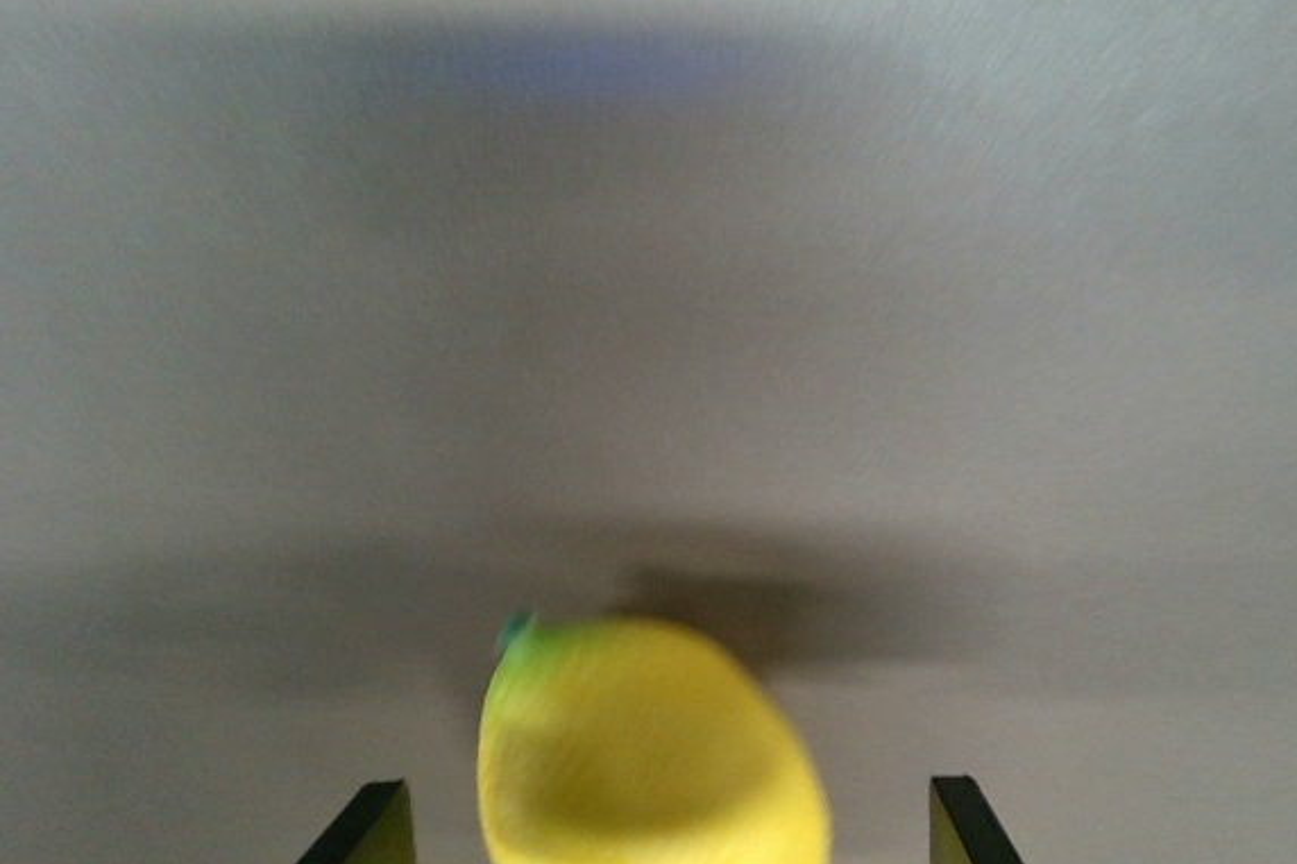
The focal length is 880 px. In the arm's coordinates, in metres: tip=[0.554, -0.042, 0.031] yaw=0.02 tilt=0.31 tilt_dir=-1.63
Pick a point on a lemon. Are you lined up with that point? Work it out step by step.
Lemon: at (658, 819)
Spot straight below the gripper: (673, 790)
Offset right in the image ≈ -0.001 m
Offset up in the image ≈ 0.009 m (measured parallel to the ground, though from here the point appears below the landing spot)
Image right, in the arm's axes = (cos(yaw), sin(yaw)) = (cos(0.02), sin(0.02)) = (1.000, 0.020)
Image up, in the arm's axes = (-sin(yaw), cos(yaw)) = (-0.020, 1.000)
Move = offset right × image right + offset up × image up = -0.001 × (1.000, 0.020) + 0.009 × (-0.020, 1.000) = (-0.001, 0.009) m
New position = tip + move = (0.554, -0.042) + (-0.001, 0.009) = (0.553, -0.033) m
Length of the move = √((-0.001)² + 0.009²) = 0.009 m
Lined up (within 0.02 m)? 0.009 < 0.02, so yes
